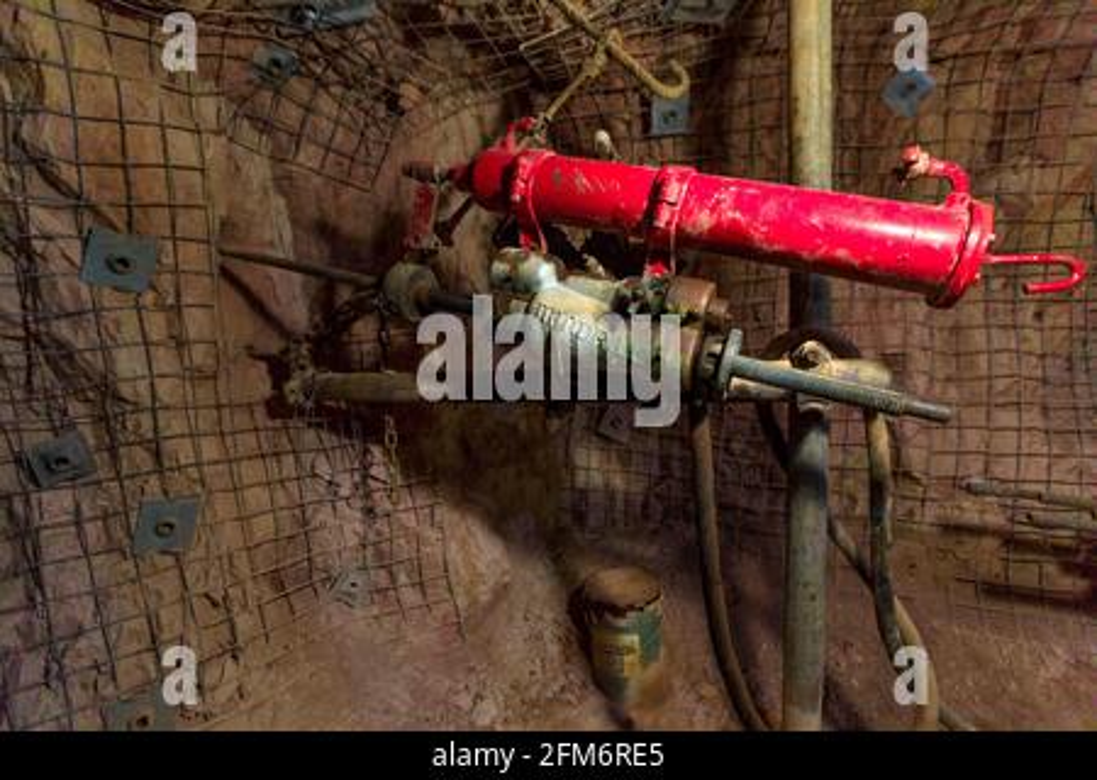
the rusty metal can end-to-end length	0.9 ft
breadth of the rusty metal can	0.5 ft
the square metal plate @ 118,262 width, estimated	0.4 ft
farther from viewpoint the drill steel rod @ 837,391 vs the rusty metal can	the rusty metal can
breadth of the drill steel rod @ 837,391	0.1 ft
camera-to-square metal plate @ 118,262 distance	4.7 ft
